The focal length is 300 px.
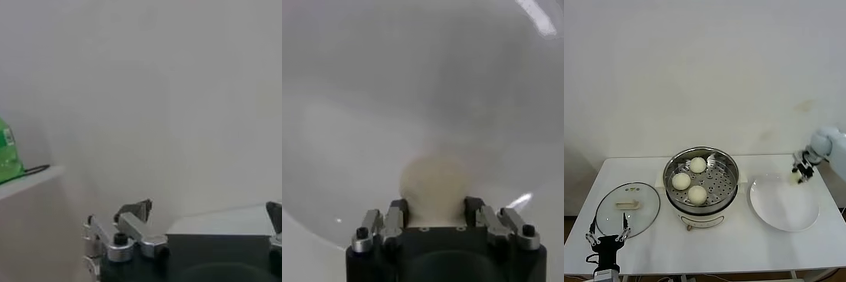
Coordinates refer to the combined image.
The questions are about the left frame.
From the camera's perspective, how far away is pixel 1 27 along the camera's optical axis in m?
0.884

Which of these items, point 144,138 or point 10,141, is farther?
point 144,138

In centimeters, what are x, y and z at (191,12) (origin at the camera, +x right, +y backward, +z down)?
(11.0, -63.4, -27.9)

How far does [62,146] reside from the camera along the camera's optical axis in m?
0.866

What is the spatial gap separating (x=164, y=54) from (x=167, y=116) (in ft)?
0.465

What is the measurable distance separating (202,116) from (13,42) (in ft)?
1.834

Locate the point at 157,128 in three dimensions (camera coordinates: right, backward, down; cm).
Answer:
(4.1, -72.3, -3.1)

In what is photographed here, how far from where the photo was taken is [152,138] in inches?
28.94

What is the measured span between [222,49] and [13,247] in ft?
2.894

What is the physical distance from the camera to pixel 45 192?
3.047 feet

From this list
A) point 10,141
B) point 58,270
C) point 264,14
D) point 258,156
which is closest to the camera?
point 264,14

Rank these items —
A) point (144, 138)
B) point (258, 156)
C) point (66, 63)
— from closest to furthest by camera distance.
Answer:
point (258, 156)
point (144, 138)
point (66, 63)

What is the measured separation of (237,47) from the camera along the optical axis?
603 mm

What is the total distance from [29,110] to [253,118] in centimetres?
60.9

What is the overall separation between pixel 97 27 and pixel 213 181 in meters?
0.461

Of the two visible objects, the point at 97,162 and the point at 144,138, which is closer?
the point at 144,138

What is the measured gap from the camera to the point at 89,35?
764 millimetres

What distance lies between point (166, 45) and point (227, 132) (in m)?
0.241

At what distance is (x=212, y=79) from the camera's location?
0.640 m

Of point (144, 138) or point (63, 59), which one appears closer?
point (144, 138)

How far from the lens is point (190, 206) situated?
0.721 metres

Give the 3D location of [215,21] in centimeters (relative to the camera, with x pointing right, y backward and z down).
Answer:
(15.6, -61.5, -25.5)

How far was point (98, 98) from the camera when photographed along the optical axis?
784 mm
